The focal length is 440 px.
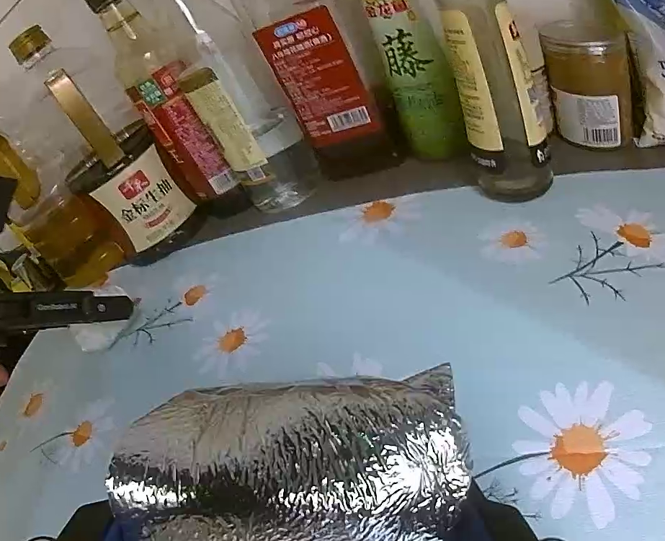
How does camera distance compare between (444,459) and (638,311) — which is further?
(638,311)

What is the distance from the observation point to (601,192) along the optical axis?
0.793ft

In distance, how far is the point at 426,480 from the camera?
85 mm

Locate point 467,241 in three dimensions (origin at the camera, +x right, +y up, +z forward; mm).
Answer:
(79, 19, 254)

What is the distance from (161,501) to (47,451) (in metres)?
0.271

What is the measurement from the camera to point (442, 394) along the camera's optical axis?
102 millimetres

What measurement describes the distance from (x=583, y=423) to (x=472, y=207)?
15.9cm

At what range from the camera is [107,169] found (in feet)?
1.102

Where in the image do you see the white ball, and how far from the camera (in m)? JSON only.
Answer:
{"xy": [95, 339], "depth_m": 0.291}

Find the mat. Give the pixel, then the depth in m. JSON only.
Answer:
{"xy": [625, 321], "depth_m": 0.176}

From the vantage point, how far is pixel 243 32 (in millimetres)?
283

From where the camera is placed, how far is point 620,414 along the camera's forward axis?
14.7cm

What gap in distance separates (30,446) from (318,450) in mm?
320

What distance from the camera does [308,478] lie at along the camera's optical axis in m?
0.084

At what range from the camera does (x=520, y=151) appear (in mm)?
240

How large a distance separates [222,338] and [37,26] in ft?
1.064

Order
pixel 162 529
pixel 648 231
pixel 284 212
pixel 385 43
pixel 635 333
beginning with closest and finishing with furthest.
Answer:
pixel 162 529 < pixel 635 333 < pixel 648 231 < pixel 385 43 < pixel 284 212

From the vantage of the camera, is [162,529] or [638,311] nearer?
[162,529]

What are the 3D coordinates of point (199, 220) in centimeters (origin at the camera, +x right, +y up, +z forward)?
(-12.3, 5.0, 40.5)
